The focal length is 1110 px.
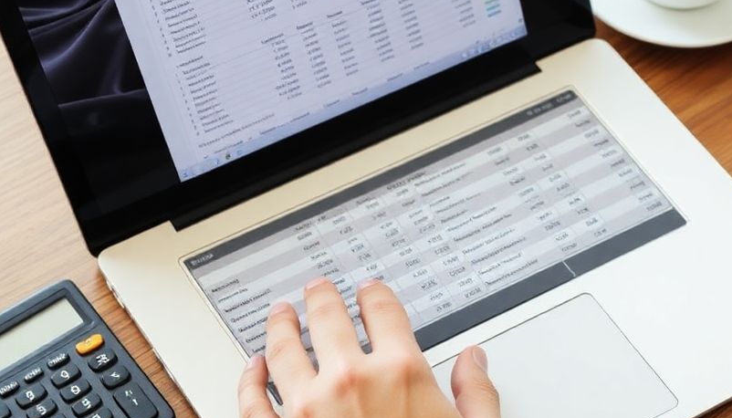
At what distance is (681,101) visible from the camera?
861 millimetres

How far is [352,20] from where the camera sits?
77 centimetres

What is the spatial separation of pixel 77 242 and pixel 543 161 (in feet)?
1.12

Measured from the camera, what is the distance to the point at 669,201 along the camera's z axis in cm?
79

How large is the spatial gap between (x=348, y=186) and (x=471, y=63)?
0.44 feet

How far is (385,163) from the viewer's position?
2.67 ft

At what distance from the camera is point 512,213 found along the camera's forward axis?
0.78 metres

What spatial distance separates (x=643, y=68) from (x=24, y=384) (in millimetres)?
521

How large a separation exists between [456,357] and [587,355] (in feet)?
0.28

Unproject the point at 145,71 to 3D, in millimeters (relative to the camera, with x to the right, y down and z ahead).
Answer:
(-143, -89, 729)

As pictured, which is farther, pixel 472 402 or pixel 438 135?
pixel 438 135

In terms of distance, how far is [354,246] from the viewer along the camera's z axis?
0.77m

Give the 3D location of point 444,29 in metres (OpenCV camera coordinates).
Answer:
(0.06, -0.13, 0.81)

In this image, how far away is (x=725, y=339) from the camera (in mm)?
717

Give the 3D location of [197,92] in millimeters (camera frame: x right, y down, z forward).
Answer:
(-112, -78, 747)

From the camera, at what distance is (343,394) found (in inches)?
25.3

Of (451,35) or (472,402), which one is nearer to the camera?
(472,402)

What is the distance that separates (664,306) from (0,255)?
0.46 meters

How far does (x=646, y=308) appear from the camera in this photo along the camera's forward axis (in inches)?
28.9

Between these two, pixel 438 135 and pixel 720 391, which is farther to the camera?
pixel 438 135

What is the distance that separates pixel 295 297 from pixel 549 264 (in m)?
0.17
